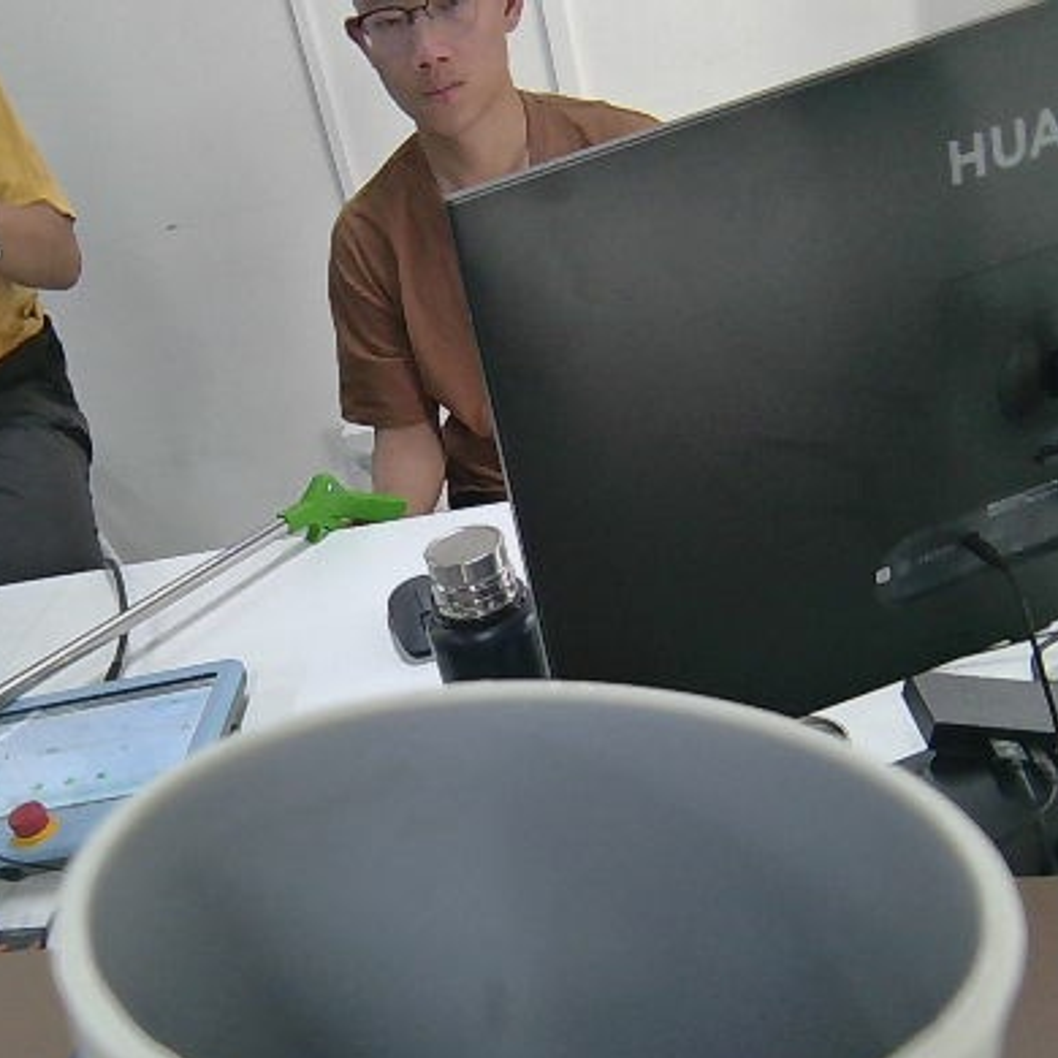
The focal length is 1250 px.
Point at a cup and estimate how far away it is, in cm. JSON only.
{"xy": [478, 991], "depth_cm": 15.3}
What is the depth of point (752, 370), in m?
0.561
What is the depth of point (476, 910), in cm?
15.1
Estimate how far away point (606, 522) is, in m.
0.585
